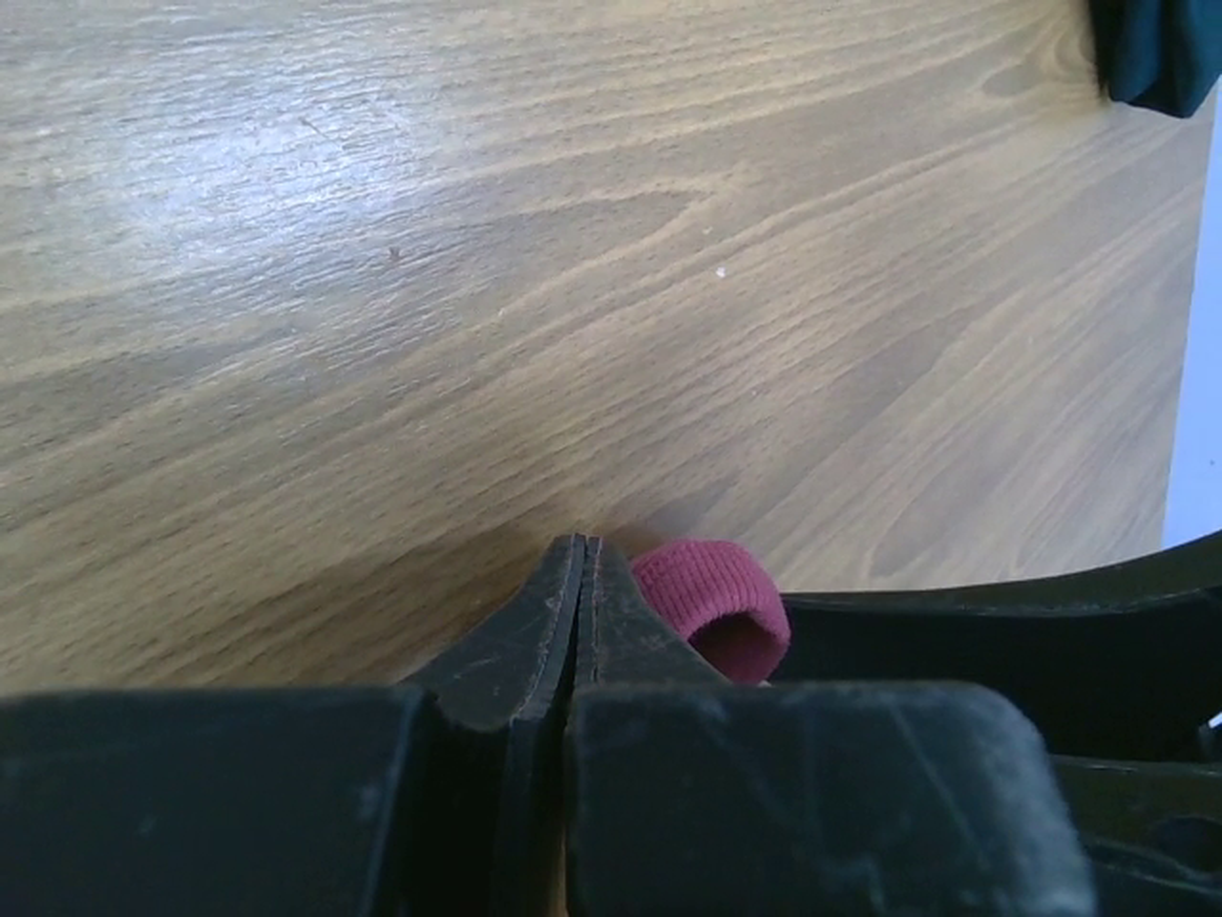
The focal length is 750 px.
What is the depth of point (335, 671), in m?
0.136
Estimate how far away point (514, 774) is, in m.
0.050
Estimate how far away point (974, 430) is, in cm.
29.3
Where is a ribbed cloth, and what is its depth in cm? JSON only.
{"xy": [711, 591], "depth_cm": 14.1}
